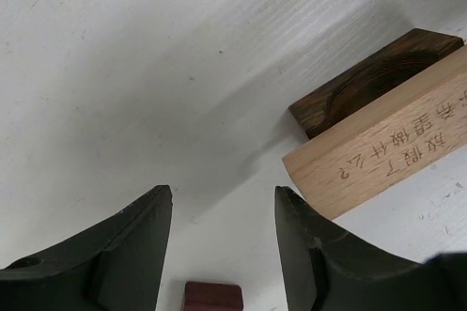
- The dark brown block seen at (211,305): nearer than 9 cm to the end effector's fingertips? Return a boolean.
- True
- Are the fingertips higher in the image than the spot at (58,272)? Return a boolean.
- True
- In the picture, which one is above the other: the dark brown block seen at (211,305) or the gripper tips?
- The gripper tips
